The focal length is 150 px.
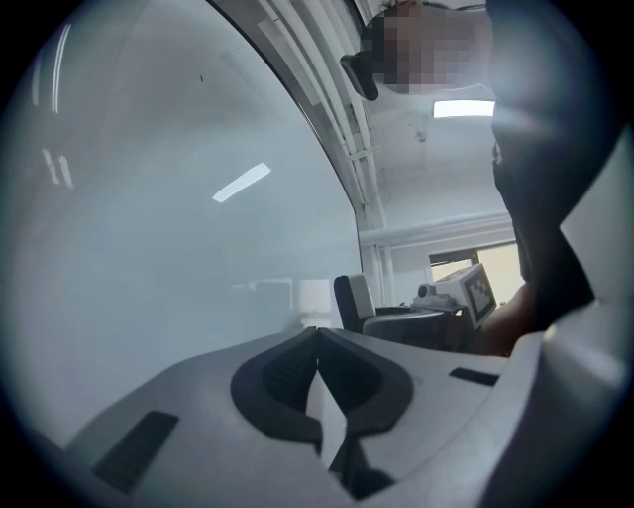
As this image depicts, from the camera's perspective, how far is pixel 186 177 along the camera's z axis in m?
0.08

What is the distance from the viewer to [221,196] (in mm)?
103

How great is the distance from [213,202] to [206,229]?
0.88 inches

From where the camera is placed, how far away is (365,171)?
211.8cm

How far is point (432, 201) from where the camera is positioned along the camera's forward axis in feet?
7.07

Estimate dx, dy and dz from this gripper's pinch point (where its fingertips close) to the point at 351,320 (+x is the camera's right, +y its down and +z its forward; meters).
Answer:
(0.026, 0.017, 0.035)

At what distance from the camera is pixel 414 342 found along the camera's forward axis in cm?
12.2

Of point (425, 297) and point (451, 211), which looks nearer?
point (425, 297)

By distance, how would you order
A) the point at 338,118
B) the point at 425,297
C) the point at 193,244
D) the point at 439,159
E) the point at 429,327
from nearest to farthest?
the point at 193,244
the point at 429,327
the point at 425,297
the point at 338,118
the point at 439,159

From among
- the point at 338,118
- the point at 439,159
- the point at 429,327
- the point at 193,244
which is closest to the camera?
the point at 193,244

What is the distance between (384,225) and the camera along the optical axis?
85.54 inches

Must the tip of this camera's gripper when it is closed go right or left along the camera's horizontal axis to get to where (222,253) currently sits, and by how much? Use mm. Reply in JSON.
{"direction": "left", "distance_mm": 79}

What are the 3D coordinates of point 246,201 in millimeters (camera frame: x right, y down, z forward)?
(-67, -48, 127)

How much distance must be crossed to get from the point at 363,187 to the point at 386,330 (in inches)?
100.32

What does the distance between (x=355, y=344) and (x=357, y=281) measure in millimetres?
85

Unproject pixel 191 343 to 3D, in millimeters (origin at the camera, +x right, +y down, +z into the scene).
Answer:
(-76, 55, 66)

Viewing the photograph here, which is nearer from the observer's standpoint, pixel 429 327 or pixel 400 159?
pixel 429 327

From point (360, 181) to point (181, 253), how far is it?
2513 millimetres

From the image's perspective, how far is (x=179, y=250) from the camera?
2.81 inches

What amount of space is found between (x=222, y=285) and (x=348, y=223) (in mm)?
586

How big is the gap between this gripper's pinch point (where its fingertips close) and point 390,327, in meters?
0.07

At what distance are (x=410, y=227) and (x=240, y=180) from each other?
2.19 meters

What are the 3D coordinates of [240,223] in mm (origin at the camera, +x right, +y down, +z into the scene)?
(-67, -25, 118)

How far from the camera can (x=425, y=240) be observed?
213.1cm

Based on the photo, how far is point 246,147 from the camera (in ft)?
0.43

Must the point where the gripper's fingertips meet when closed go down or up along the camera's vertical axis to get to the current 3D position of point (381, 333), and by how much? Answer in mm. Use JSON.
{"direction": "down", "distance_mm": 25}
